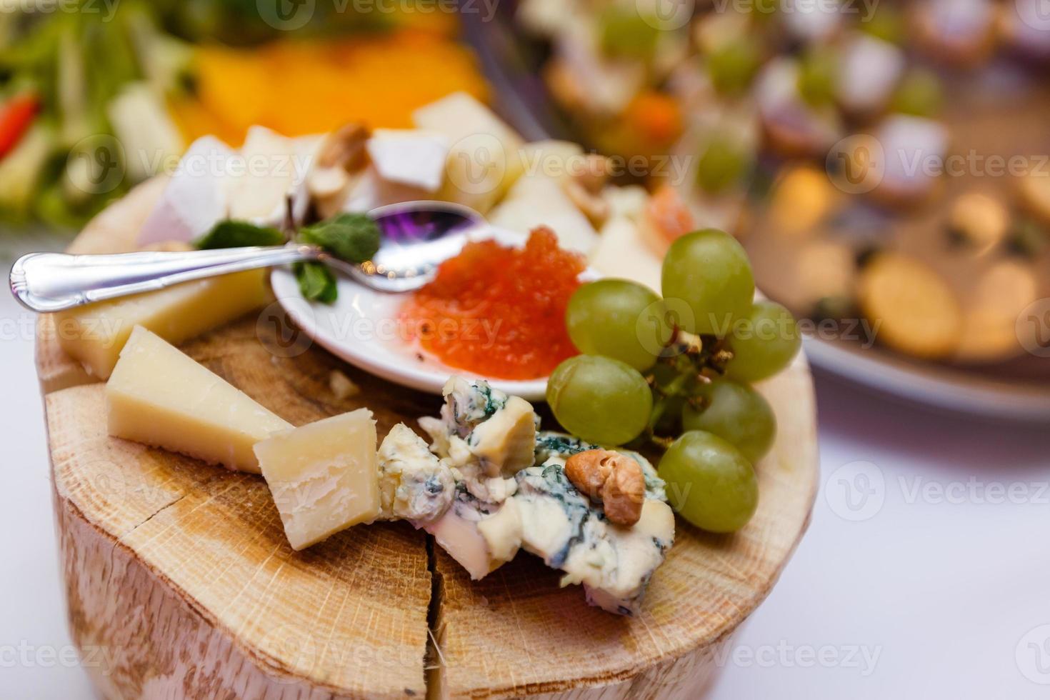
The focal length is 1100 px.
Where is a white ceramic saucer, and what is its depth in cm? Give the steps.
Location: (381, 330)
Endpoints: (281, 304), (545, 377)
Apparent size = sqrt((545 - 281)^2 + (377 - 304)^2) = 274 px
Actual size: about 7.5 cm
Distance = focal length * actual size / apparent size = 1100 * 7.5 / 274 = 30.1 cm
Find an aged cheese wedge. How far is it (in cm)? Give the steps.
Location: (158, 316)
Endpoints: (59, 343), (265, 286)
Apparent size = sqrt((265 - 59)^2 + (343 - 286)^2) = 214 px
Actual size: about 5.5 cm
Distance = focal length * actual size / apparent size = 1100 * 5.5 / 214 = 28.3 cm
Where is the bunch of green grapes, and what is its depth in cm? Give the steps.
Location: (681, 373)
Endpoints: (671, 246), (713, 531)
Apparent size = sqrt((713 - 671)^2 + (531 - 246)^2) = 288 px
Actual size: about 7.3 cm
Distance = focal length * actual size / apparent size = 1100 * 7.3 / 288 = 27.9 cm
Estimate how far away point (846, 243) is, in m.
0.433
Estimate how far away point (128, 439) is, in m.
0.258
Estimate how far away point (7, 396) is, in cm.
35.1
